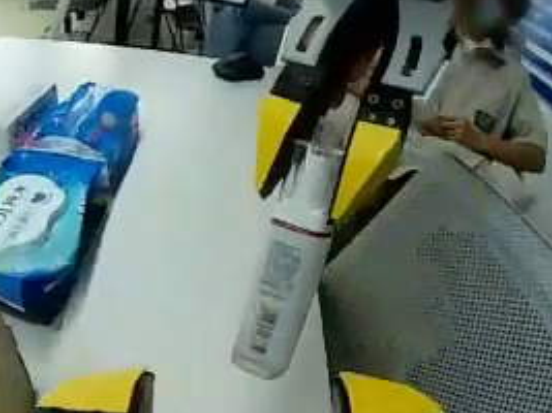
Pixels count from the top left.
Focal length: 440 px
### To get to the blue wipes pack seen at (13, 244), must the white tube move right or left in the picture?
Left.

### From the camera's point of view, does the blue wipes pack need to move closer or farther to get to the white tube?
Closer.

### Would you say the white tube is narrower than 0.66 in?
No.

